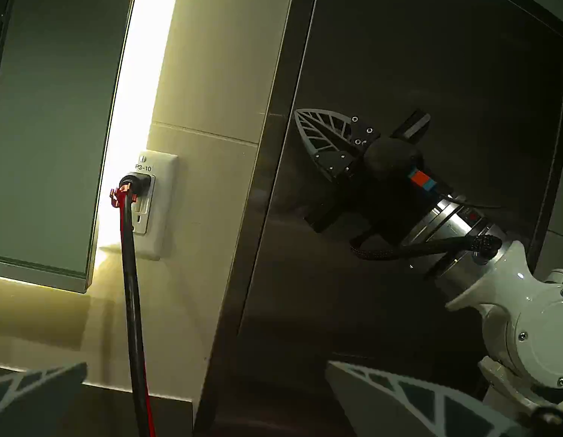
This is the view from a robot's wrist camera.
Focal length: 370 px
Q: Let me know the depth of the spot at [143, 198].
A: 0.393 meters.
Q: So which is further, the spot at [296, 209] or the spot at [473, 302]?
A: The spot at [296, 209].
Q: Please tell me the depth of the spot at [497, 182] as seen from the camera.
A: 0.502 meters.
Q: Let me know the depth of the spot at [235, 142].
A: 0.417 meters.
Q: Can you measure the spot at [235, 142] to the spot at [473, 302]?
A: 0.280 meters.
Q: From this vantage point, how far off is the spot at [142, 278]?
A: 0.409 meters.
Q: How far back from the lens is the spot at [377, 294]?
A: 0.480 meters.
